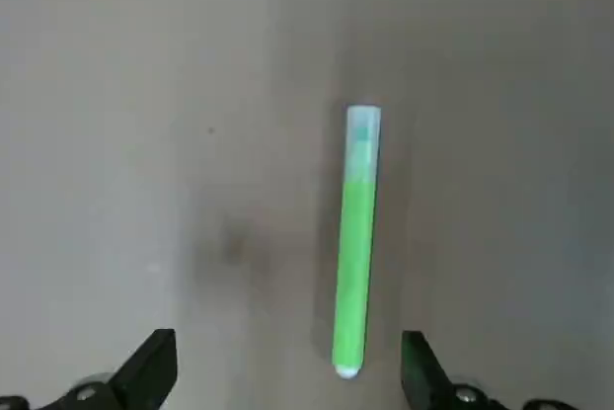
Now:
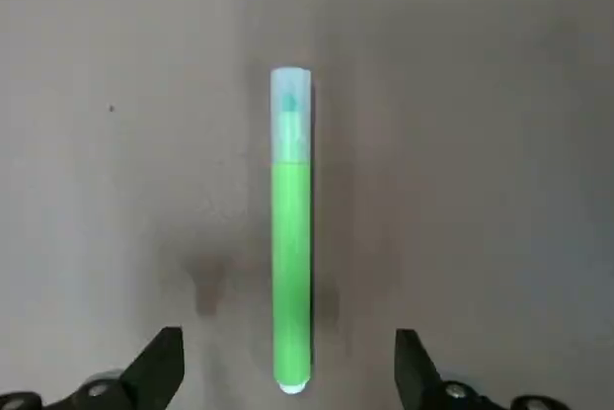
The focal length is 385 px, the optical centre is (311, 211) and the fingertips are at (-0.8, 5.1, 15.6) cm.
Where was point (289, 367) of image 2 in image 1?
[346, 352]
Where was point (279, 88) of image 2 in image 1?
[354, 122]
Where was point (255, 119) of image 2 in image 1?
[331, 144]
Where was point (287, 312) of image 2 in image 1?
[347, 305]
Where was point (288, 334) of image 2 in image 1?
[346, 324]
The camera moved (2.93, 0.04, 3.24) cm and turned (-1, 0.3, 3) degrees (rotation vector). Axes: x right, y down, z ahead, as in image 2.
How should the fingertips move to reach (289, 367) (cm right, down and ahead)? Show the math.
Match in image 1: (346, 352)
Lens distortion: small
Corrected for the turn = (346, 352) rotated by (1, -0.3, -3) degrees = (351, 342)
Shift in x = 351 - 289 = 62 px
Pixels from centre = 351 - 311 = 40 px
Depth = (focal length * move right - pixels from centre * move ahead) / shift = (385 * 2.93 - 40 * 3.24) / 62 = (1128.05 - 129.6) / 62 = 998.45 / 62 = 16.1 cm
Right of the camera = (x - centre x) * depth / focal length = (289 - 311) * 16.1 / 385 = -0.9 cm
Down from the camera = (y - centre y) * depth / focal length = (367 - 211) * 16.1 / 385 = 6.5 cm
From the fingertips = (right, down, depth) - fingertips = (-0.9, 6.5, 16.1) - (-0.8, 5.1, 15.6) = (-0.1, 1.4, 0.5) cm
Between the fingers? maybe
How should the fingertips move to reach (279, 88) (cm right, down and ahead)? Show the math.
Match in image 1: (354, 122)
Lens distortion: small
Corrected for the turn = (354, 122) rotated by (1, -0.3, -3) degrees = (347, 113)
Shift in x = 347 - 279 = 68 px
Pixels from centre = 347 - 311 = 36 px
Depth = (focal length * move right - pixels from centre * move ahead) / shift = (385 * 2.93 - 36 * 3.24) / 68 = (1128.05 - 116.64) / 68 = 1011.41 / 68 = 14.9 cm
Right of the camera = (x - centre x) * depth / focal length = (279 - 311) * 14.9 / 385 = -1.2 cm
Down from the camera = (y - centre y) * depth / focal length = (88 - 211) * 14.9 / 385 = -4.8 cm
From the fingertips = (right, down, depth) - fingertips = (-1.2, -4.8, 14.9) - (-0.8, 5.1, 15.6) = (-0.4, -9.9, -0.7) cm
Between the fingers? no
